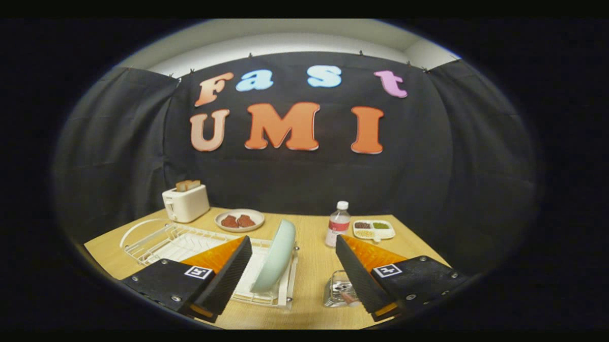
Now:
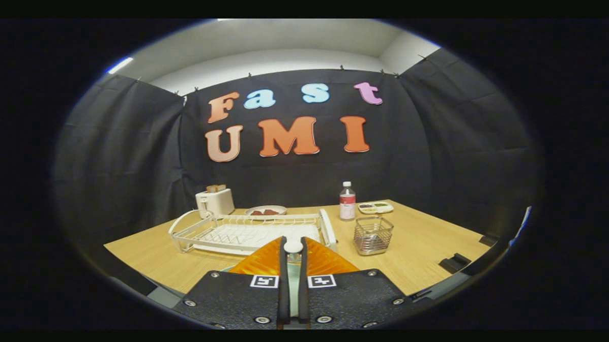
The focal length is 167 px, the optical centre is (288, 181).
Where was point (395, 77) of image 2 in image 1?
[423, 72]
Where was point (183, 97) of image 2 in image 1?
[178, 79]
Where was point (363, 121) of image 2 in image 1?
[380, 115]
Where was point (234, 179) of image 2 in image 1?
[215, 172]
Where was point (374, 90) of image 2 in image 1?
[398, 80]
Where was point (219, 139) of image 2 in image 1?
[203, 124]
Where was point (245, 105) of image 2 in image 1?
[238, 87]
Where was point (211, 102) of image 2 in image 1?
[202, 83]
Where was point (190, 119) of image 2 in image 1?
[179, 102]
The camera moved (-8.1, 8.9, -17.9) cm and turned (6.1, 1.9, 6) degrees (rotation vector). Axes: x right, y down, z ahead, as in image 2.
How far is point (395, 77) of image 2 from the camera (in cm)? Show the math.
Same point in image 1: (423, 72)
Lens distortion: too large to triangulate
Estimated depth ≈ 78.6 cm
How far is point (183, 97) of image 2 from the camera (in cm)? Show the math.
Same point in image 1: (178, 79)
Lens distortion: too large to triangulate
Estimated depth ≈ 104.4 cm
